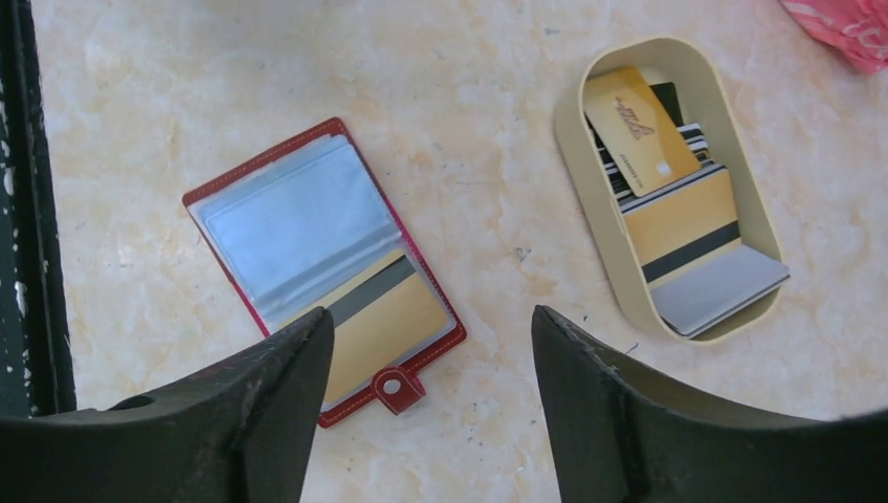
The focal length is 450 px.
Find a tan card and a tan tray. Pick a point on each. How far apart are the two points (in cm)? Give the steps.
Tan card: pixel (630, 119), depth ~ 29.5 cm
Tan tray: pixel (667, 58), depth ~ 29.5 cm
Offset in the image plane ~ 4.8 cm
Depth offset = 29.5 - 29.5 = 0.0 cm
Straight-line distance = sqrt(offset in the image plane**2 + depth offset**2) = sqrt(4.8**2 + 0.0**2) = 4.8 cm
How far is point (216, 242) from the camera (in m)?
0.26
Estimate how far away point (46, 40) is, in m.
0.25
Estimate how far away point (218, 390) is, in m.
0.08
